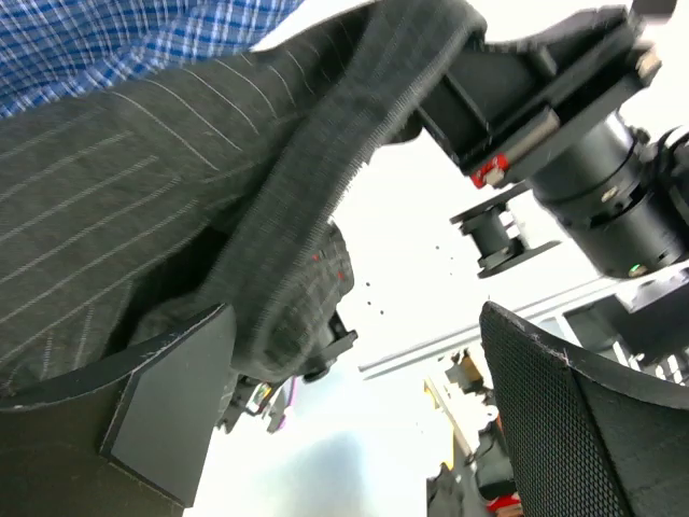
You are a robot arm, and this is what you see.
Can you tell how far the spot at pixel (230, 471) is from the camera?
about 43.7 cm
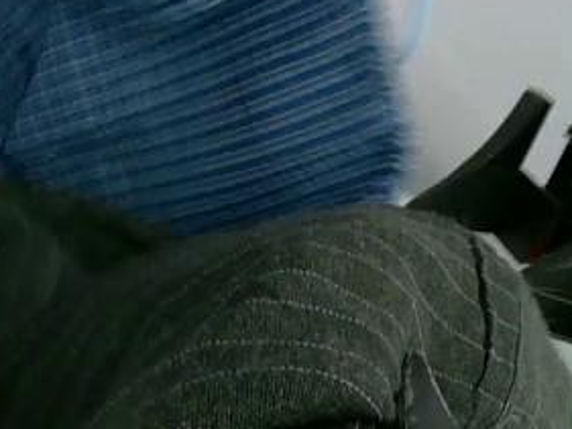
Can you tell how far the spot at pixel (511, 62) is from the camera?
about 85.6 cm
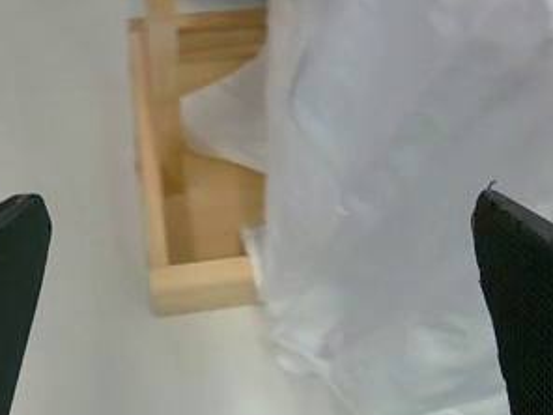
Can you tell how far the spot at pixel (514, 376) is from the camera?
about 13.1 cm
